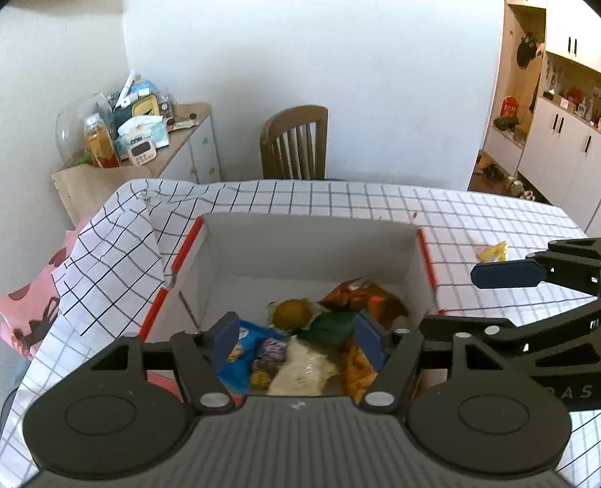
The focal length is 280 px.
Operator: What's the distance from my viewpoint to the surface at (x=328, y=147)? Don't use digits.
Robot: One hundred eighteen centimetres
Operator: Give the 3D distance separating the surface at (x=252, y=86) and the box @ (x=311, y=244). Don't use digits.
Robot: Ninety-two centimetres
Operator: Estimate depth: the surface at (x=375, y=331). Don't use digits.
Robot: Twelve centimetres
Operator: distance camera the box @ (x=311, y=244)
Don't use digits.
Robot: Thirty-six centimetres
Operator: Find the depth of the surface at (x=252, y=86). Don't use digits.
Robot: Ninety-eight centimetres
